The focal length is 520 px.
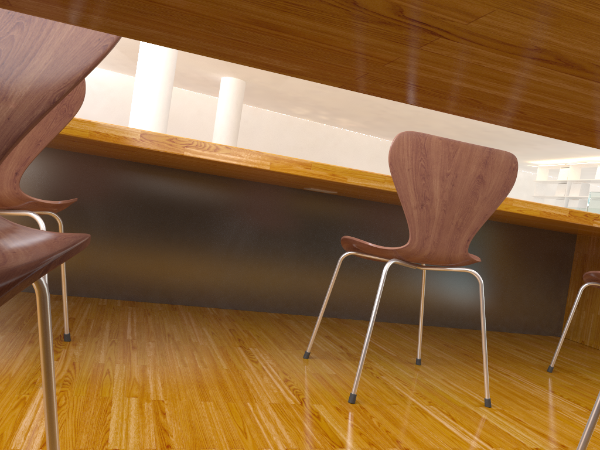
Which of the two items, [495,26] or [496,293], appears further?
[496,293]

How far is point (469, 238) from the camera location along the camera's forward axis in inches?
55.3

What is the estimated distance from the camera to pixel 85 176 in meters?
2.02

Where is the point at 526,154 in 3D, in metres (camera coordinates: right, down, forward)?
(4.59, -1.43, 10.53)

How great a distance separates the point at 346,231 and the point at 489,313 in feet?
2.96

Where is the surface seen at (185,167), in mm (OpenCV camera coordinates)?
(-434, -217, 1970)

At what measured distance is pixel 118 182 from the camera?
80.9 inches

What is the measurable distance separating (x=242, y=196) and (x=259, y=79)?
693 cm

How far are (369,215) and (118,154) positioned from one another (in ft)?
3.74

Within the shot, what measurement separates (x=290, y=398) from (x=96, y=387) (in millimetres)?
444

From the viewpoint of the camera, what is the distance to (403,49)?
1.09 feet

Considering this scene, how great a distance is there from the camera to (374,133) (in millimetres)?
11213

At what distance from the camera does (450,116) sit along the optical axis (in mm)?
8908

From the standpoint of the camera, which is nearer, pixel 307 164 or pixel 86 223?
pixel 307 164

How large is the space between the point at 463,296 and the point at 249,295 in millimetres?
1090

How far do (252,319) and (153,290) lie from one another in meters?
0.42

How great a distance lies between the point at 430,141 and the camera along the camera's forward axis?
1.31m

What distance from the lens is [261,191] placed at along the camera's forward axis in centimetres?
224

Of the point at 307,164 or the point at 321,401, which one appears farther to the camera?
the point at 307,164

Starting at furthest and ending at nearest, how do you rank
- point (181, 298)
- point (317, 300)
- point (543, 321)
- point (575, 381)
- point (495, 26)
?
point (543, 321), point (317, 300), point (181, 298), point (575, 381), point (495, 26)

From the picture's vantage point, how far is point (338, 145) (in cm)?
1130

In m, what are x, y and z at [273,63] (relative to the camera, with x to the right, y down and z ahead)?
(-0.02, -0.13, 0.41)

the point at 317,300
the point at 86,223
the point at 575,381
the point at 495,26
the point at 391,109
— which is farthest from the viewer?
the point at 391,109
